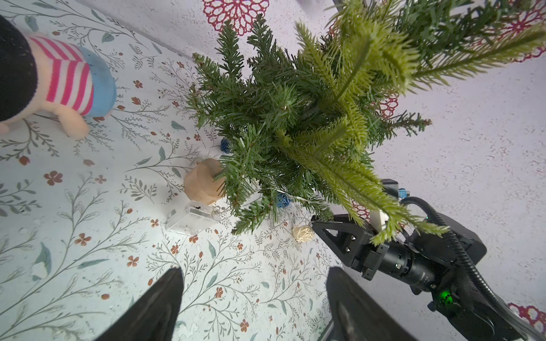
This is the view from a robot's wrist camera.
From the camera's perspective on the wrist, up or down to point at the striped doll?
=> up
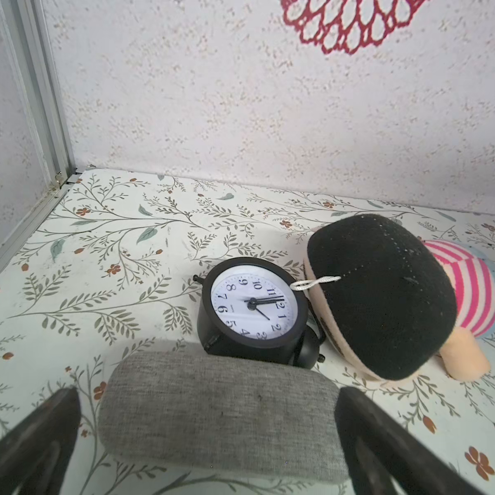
From the camera's perspective on the wrist, up or down to point at the grey fabric case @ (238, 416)?
=> down
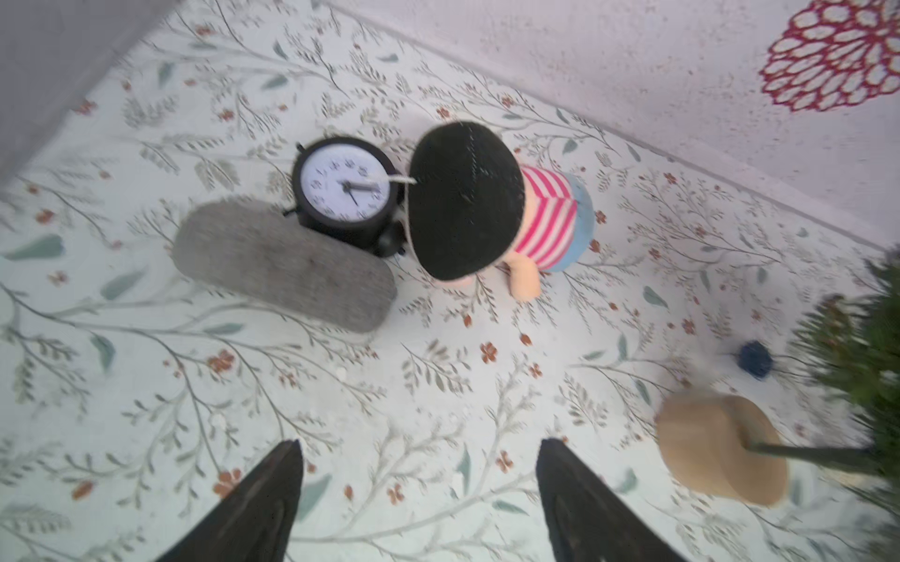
From the camera's perspective on the wrist, up or down to point at the black alarm clock?
=> up
